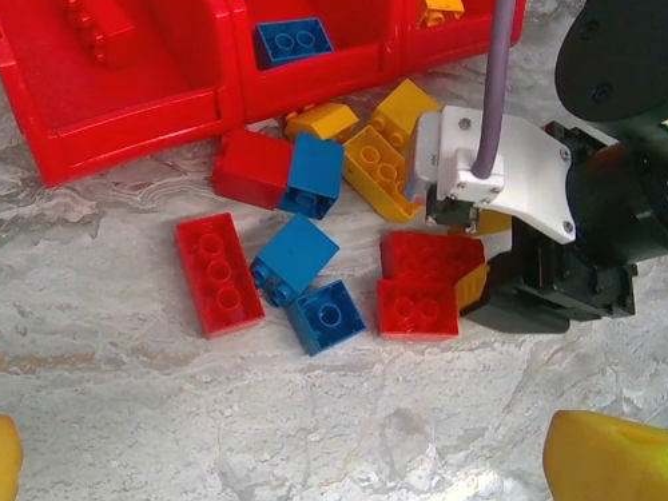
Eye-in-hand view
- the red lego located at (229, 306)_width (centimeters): 3.3
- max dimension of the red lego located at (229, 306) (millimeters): 65
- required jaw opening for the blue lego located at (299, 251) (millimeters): 31
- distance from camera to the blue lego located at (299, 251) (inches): 11.5
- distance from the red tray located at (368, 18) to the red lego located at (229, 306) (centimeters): 21.8
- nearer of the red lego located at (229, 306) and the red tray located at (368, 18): red lego
